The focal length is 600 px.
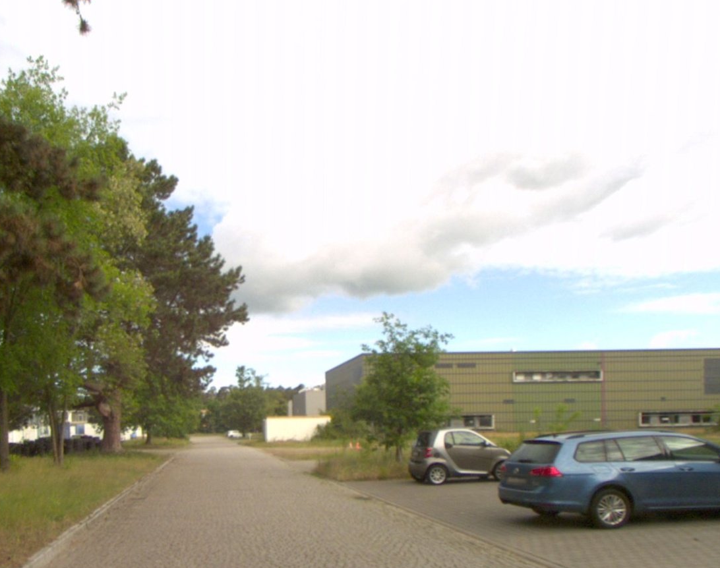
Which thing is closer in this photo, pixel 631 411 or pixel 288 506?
pixel 288 506

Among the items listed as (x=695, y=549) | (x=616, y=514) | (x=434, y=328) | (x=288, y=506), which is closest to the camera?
(x=695, y=549)

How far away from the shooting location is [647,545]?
8942 millimetres

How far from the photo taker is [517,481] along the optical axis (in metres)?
10.2

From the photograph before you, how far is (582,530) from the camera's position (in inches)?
400

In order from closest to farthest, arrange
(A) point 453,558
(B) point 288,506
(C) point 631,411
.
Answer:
(A) point 453,558
(B) point 288,506
(C) point 631,411

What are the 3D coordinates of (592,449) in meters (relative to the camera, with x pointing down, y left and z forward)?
(2.62, -3.51, 10.12)

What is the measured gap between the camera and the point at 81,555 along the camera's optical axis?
741cm

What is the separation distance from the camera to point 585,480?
971 cm

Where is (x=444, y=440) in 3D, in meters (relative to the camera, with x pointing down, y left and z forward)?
(4.30, -2.27, 17.11)

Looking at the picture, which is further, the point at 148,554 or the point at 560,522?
the point at 560,522

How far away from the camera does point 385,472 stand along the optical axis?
1872cm

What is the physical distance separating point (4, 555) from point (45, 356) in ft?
41.0

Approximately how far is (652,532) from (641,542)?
1195mm

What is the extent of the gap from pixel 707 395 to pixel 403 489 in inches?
3068

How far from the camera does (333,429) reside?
56653 mm

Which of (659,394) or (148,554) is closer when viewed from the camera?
(148,554)

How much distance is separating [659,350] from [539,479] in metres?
80.0

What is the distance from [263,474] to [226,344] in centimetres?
1450

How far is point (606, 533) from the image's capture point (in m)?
9.57

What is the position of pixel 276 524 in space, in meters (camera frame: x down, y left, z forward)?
(4.08, 1.38, 9.78)

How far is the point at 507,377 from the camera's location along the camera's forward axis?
77.7 m

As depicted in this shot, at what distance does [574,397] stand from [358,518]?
73228mm
